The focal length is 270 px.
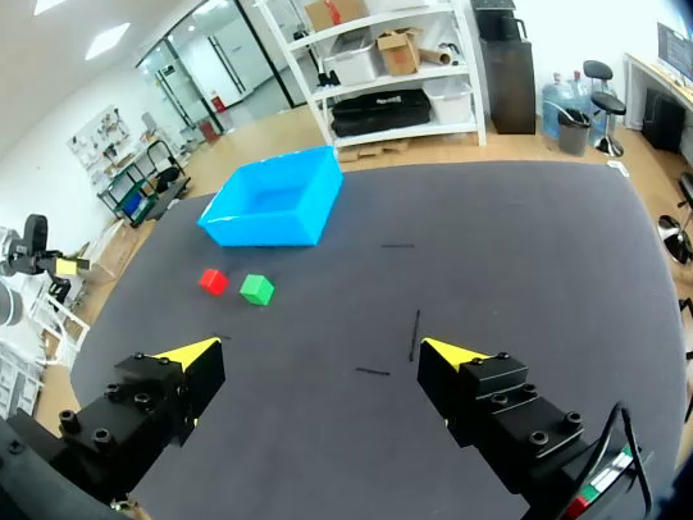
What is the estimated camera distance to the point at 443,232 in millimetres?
336

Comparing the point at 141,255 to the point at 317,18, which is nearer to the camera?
the point at 141,255

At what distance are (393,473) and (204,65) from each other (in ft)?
14.995

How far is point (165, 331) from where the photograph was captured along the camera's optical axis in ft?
1.286

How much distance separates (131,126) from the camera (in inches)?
111.92

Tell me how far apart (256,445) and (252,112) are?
416.4 centimetres

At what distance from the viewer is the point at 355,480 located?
0.189 meters

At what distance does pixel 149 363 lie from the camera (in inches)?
2.64

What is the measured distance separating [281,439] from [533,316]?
0.290m

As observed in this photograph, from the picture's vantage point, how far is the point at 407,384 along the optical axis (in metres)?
0.237

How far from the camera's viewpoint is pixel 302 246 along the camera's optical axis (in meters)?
0.408

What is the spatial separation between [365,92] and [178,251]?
186.5cm

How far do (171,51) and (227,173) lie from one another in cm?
260.9

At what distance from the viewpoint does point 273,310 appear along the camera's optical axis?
0.350 meters

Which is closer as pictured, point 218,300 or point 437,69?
point 218,300

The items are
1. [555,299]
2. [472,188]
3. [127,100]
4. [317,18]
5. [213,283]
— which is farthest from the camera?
[127,100]

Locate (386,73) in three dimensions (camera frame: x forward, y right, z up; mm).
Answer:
(1394, 267, 1159)

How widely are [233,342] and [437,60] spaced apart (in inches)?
69.11

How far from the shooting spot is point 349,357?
275 mm

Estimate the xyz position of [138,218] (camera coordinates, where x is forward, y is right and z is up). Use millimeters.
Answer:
(2696, -2638, 512)

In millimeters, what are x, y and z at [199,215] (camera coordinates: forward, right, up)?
(612, -373, 111)

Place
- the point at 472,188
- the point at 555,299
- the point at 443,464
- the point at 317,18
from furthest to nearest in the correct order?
the point at 317,18 → the point at 472,188 → the point at 555,299 → the point at 443,464

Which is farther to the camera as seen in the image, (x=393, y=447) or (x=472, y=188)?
(x=472, y=188)
